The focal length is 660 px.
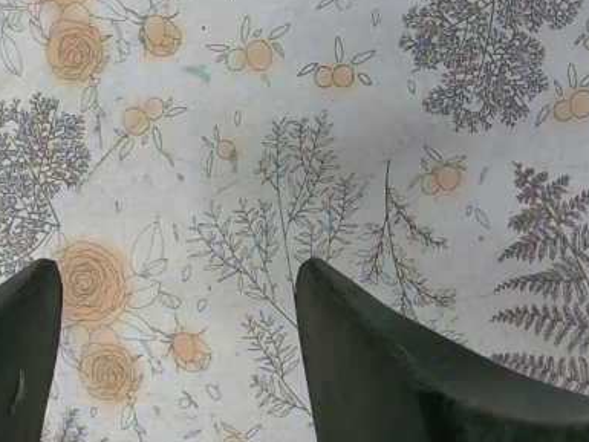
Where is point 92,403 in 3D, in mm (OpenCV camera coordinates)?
(-93, 84, 297)

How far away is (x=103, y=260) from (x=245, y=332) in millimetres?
71

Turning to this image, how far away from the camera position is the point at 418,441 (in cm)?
7.6

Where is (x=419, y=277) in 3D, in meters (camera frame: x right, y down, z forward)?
(0.051, 0.024, 0.295)

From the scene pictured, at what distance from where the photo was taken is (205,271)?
29.3 centimetres

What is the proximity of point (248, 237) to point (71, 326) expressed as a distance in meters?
0.092

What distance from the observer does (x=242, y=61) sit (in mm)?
285

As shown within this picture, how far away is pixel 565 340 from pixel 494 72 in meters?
0.115

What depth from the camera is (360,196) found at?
29.1 cm

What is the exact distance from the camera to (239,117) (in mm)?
287

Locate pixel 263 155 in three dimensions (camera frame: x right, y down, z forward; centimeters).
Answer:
(-1.4, -2.9, 28.9)

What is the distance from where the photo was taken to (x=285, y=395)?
298 mm

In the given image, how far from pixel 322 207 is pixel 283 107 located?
0.150ft

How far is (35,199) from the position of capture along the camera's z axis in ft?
0.947

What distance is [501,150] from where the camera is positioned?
290 millimetres

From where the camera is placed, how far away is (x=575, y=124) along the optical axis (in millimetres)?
290

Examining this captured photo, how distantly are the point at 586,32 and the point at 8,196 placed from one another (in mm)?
256

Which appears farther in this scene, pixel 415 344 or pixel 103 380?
pixel 103 380

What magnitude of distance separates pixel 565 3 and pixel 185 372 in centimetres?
22.2

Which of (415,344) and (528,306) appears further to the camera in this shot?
(528,306)

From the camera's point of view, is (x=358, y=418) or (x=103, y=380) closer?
(x=358, y=418)
